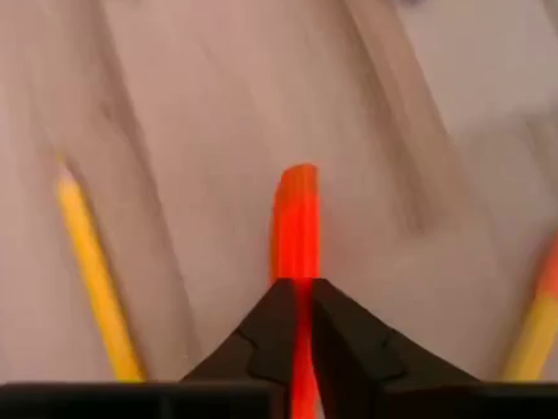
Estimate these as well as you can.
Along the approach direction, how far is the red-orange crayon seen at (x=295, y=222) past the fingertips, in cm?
Approximately 2.1 centimeters.
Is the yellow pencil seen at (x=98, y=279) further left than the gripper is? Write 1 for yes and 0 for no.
1
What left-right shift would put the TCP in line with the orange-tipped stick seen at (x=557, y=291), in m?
Estimate: 0.070 meters right.
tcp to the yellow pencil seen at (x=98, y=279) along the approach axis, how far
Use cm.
About 2.2 centimeters.
